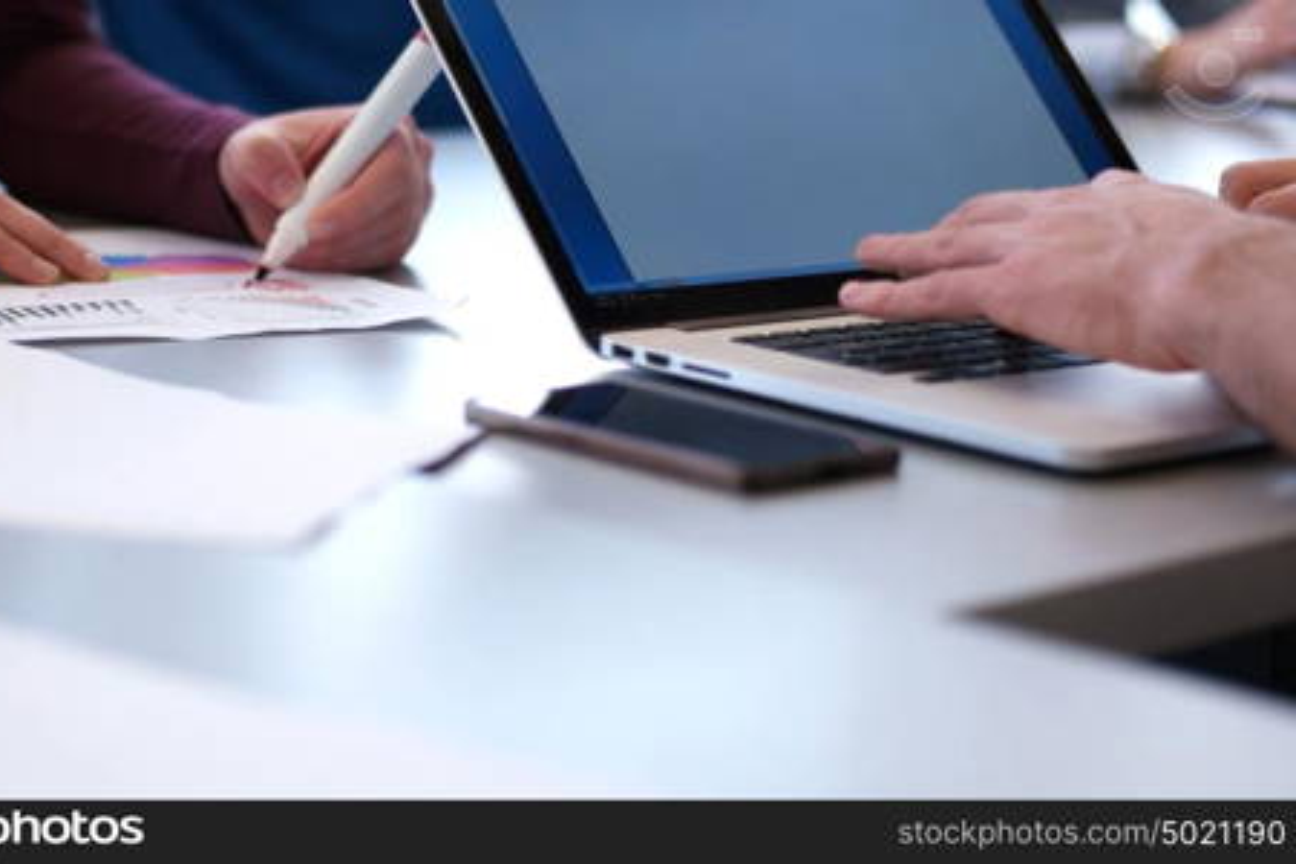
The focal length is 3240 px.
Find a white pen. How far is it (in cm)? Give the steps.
Position in the image: (355, 148)
Edges: (257, 277), (430, 44)
Apparent size = √((430 − 257)² + (277 − 44)²) = 290 px
Real size ≈ 12.5 cm
Depth = focal length × real size ÷ apparent size = 3240 × 12.5 ÷ 290 = 139.7 cm
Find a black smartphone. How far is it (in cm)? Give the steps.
Position in the image: (689, 436)
Edges: (470, 407), (897, 465)
Apparent size = √((897 − 470)² + (465 − 407)²) = 431 px
Real size ≈ 13.8 cm
Depth = focal length × real size ÷ apparent size = 3240 × 13.8 ÷ 431 = 103.7 cm
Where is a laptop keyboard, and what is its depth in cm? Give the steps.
Position in the image: (923, 349)
Edges: (738, 341), (1098, 361)
Apparent size = √((1098 − 738)² + (361 − 341)²) = 361 px
Real size ≈ 12.9 cm
Depth = focal length × real size ÷ apparent size = 3240 × 12.9 ÷ 361 = 115.8 cm
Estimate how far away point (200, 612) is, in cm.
87.9
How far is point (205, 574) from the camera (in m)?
0.91
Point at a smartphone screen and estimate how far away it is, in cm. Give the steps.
Position in the image: (695, 427)
Edges: (545, 401), (859, 453)
Apparent size = √((859 − 545)² + (453 − 401)²) = 318 px
Real size ≈ 10.3 cm
Depth = focal length × real size ÷ apparent size = 3240 × 10.3 ÷ 318 = 104.9 cm
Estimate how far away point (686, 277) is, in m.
1.22
